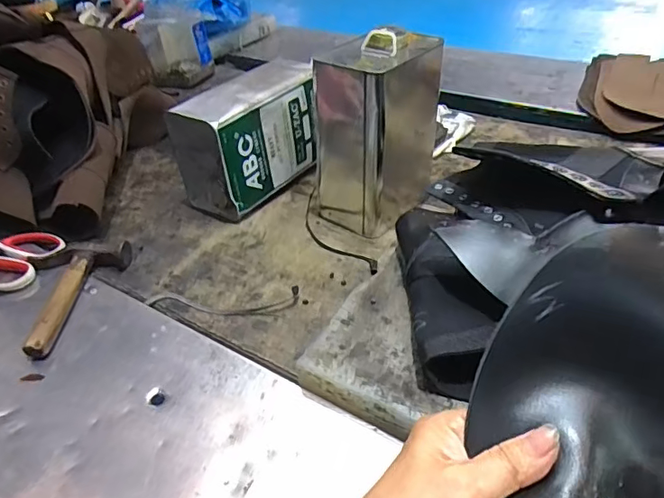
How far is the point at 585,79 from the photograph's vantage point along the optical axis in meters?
1.033

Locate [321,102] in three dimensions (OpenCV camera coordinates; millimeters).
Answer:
(-14, -185, 642)

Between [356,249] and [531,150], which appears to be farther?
[356,249]

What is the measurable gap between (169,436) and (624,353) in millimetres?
386

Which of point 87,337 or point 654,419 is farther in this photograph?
point 87,337

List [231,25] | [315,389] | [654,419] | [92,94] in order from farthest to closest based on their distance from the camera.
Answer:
[231,25], [92,94], [315,389], [654,419]

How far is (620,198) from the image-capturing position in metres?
0.430

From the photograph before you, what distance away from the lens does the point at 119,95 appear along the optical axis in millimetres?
825

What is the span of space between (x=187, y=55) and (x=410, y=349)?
0.933 meters

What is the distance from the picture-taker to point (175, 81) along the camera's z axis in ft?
3.639

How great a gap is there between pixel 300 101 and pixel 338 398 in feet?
1.478

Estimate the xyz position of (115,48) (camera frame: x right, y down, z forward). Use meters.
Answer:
(-0.351, -0.326, 0.815)

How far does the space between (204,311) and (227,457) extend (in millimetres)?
197

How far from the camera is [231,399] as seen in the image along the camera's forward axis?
0.492 m

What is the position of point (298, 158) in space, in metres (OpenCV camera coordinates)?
(-0.053, -0.141, 0.789)

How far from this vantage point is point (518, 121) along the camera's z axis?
3.198 ft

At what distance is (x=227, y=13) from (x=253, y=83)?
63.6cm

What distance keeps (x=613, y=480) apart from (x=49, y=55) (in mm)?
796

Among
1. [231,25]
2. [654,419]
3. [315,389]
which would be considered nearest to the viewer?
[654,419]

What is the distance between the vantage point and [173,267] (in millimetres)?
664

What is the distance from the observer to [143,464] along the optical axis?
447mm

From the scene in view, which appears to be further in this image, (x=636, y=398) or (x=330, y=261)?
(x=330, y=261)

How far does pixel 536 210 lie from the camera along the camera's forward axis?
0.523 m
